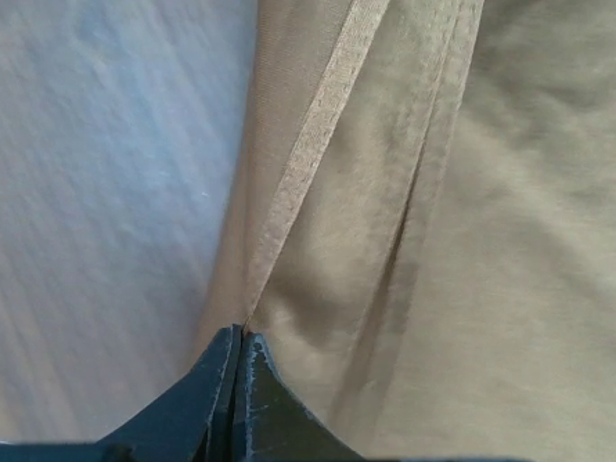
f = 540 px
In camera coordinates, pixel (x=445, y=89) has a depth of 6.5 inches.
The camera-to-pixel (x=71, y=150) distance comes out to 7.0 inches.
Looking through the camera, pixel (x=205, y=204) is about 7.1 inches away.
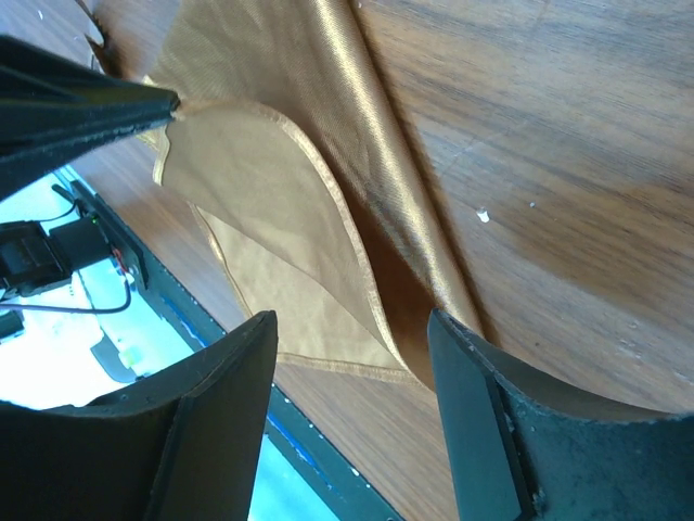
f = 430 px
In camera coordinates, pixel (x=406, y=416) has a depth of 10.9 inches.
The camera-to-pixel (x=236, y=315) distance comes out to 16.1 inches.
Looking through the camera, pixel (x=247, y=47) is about 8.8 inches away.
